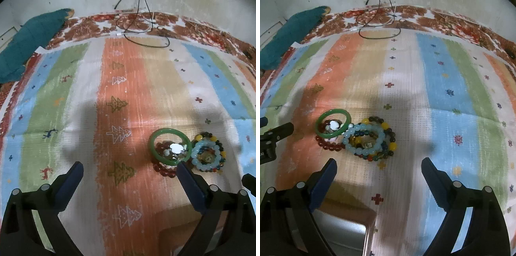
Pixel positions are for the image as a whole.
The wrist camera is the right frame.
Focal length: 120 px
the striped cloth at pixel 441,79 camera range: 26.6 cm
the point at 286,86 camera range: 28.9 cm
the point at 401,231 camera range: 14.1 cm
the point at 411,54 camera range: 30.9 cm
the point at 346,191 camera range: 17.5 cm
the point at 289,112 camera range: 23.8 cm
